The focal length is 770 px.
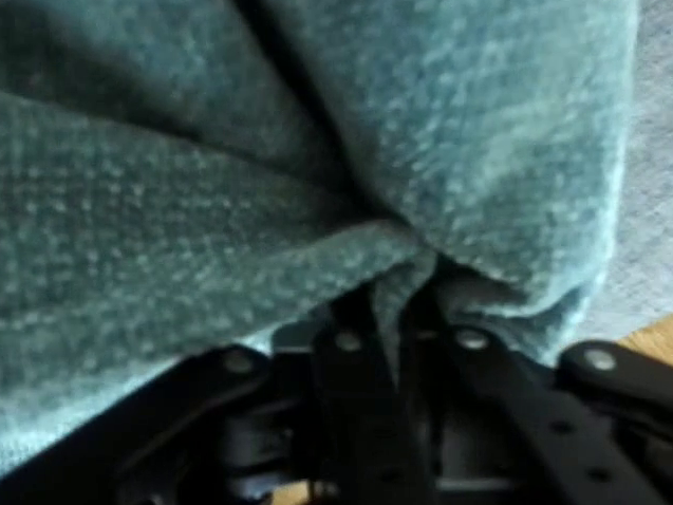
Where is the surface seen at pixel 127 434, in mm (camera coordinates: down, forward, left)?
(24, 101, 28)

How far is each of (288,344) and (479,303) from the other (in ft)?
0.12

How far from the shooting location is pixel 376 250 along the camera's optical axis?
13.2cm

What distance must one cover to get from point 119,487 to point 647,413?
75 mm

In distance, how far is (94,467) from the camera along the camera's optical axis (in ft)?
0.31

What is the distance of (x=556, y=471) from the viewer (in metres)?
0.10

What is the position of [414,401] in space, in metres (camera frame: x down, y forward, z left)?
(0.026, 0.139, -0.013)

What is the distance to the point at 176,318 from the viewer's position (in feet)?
0.39

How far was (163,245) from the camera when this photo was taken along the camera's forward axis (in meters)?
0.12

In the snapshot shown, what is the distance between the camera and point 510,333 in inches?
5.89

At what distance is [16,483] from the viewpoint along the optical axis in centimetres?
9.0

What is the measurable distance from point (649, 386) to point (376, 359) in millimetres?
39

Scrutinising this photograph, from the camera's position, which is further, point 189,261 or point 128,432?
point 189,261

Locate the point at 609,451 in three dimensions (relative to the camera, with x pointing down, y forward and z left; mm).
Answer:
(24, 100, -32)

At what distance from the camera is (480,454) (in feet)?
0.38

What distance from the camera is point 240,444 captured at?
12.0 cm

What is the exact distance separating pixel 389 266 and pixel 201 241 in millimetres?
37

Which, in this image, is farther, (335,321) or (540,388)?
(335,321)

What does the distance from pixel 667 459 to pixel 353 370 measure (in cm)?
4.5

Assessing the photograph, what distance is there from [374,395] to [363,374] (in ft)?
0.03
